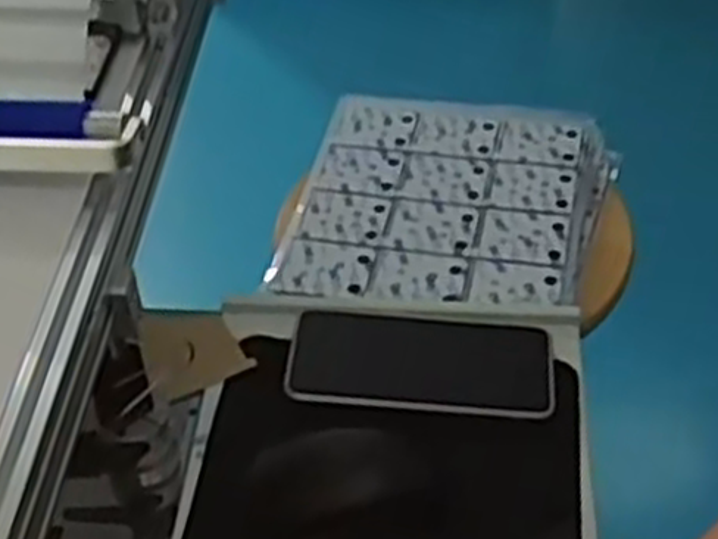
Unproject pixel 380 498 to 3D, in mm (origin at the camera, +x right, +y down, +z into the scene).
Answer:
(12, 125, 615)

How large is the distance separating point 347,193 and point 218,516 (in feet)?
1.19

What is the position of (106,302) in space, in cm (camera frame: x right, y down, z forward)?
(-12.6, 1.7, 57.1)

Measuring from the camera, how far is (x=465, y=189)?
921 mm

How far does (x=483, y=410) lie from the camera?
26.20 inches

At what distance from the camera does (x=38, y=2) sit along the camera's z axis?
73.0 cm

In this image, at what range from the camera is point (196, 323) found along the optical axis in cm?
74.6

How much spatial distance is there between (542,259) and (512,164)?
11.3 cm

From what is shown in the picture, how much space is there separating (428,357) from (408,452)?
7.6 cm

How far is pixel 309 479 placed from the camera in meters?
0.63

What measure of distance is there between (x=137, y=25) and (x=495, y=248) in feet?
1.05

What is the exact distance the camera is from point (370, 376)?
26.60 inches

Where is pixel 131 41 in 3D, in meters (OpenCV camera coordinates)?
(-0.137, -0.137, 0.701)

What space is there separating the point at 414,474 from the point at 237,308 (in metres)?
0.18

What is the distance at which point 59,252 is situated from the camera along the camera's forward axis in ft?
1.86

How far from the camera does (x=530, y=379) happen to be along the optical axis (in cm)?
68.1

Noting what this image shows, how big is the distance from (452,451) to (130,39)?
314 mm

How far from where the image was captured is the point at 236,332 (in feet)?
2.42
